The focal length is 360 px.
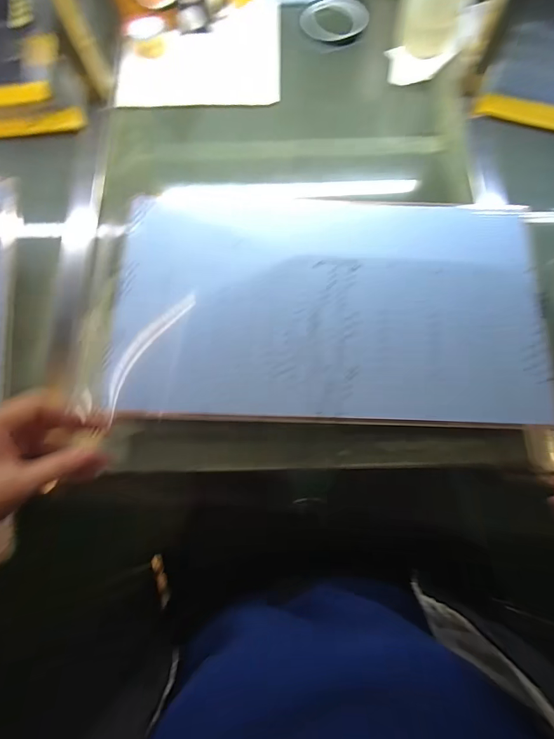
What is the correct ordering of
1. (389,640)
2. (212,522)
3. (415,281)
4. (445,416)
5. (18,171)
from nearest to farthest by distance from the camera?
(389,640) → (445,416) → (415,281) → (18,171) → (212,522)

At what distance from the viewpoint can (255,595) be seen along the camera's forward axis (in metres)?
0.59

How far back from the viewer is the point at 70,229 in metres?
0.44

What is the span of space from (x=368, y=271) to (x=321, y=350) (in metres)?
0.11

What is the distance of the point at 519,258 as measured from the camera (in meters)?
0.39

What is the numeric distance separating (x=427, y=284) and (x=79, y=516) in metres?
0.53

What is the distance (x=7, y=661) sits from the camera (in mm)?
435

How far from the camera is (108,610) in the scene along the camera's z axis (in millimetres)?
519

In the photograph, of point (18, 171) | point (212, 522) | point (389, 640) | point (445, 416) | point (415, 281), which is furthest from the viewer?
point (212, 522)

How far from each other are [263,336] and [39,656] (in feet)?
1.49

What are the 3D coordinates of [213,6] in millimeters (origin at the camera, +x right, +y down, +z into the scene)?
(-90, -529, 498)

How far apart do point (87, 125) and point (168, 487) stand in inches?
20.68

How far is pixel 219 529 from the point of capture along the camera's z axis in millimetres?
606

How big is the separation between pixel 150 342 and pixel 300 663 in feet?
0.91

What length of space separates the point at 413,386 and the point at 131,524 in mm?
446

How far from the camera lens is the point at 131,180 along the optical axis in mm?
452

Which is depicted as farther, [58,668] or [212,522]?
[212,522]

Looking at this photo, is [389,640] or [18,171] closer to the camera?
[389,640]

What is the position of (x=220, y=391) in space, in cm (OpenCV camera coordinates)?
(-5.5, 1.9, 37.5)

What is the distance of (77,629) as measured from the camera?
0.49 metres

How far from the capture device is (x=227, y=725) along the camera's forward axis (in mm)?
218

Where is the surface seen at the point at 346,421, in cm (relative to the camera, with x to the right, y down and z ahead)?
(7.4, 5.1, 37.4)

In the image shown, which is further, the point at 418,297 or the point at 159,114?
the point at 159,114
